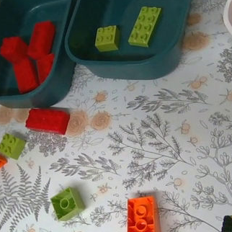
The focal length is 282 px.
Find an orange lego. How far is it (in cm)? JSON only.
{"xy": [146, 228], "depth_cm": 30.4}
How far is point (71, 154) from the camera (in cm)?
40.6
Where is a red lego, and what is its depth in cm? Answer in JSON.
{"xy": [47, 121], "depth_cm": 41.9}
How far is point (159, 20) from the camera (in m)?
0.426
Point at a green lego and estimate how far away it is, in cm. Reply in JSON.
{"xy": [67, 204], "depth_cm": 36.9}
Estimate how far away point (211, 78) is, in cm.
36.3
